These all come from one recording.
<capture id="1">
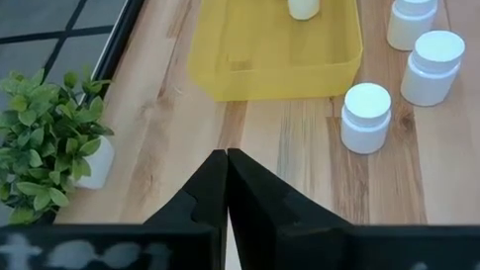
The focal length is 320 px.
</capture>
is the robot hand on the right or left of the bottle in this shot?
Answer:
Left.
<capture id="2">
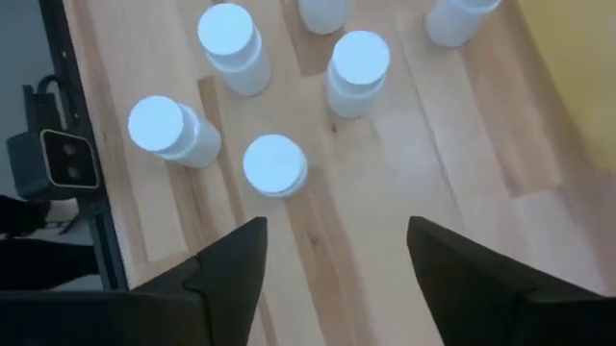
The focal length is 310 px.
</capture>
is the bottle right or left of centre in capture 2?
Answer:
Left.
